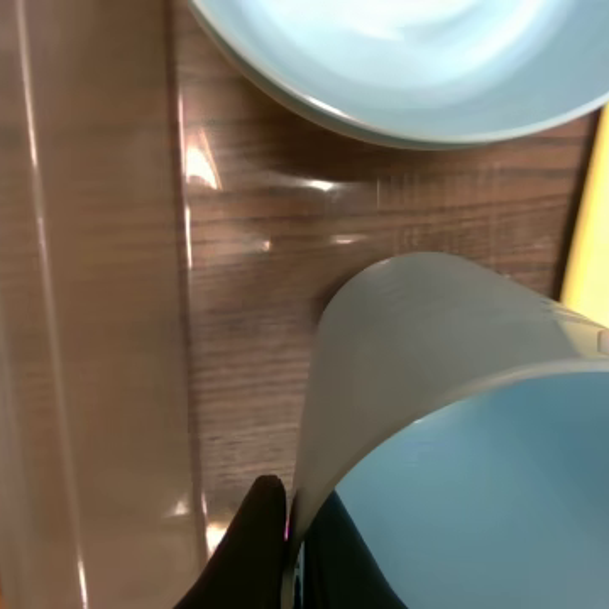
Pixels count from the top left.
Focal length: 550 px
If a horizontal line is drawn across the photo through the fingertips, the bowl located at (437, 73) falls above it.
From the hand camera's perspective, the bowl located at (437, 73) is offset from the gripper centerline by 64 millimeters up.
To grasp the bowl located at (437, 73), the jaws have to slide right.
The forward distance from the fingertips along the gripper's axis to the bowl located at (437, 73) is 88 millimeters.
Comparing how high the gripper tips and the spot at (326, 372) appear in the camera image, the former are lower.
